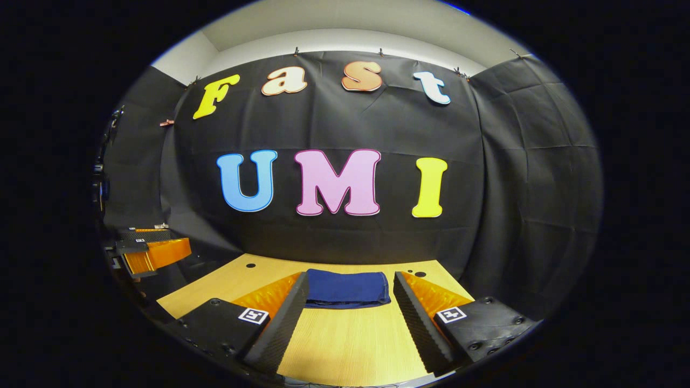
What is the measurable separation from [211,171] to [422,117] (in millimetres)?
1111

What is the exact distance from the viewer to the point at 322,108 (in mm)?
674

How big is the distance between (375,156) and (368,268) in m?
0.60

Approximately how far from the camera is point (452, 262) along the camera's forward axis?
788 mm

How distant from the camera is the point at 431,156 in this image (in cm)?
72.2

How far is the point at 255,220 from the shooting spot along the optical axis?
29.14 inches

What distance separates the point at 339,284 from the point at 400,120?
0.85 m

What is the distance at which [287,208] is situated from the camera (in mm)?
732

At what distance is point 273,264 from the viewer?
2.586 feet

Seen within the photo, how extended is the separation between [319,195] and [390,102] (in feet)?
1.99

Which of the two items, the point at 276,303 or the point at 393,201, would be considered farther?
the point at 393,201

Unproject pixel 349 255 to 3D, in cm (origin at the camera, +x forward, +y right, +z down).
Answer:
(80.2, 1.5, 31.5)

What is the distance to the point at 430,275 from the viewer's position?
66.4 cm

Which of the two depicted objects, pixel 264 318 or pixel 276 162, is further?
pixel 276 162

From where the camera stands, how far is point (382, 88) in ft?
2.25

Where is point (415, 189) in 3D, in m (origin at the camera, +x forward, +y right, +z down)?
(0.731, 0.312, -0.045)

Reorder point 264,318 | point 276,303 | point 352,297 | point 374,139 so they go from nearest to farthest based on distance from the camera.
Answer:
point 264,318, point 276,303, point 352,297, point 374,139

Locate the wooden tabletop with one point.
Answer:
[350, 345]
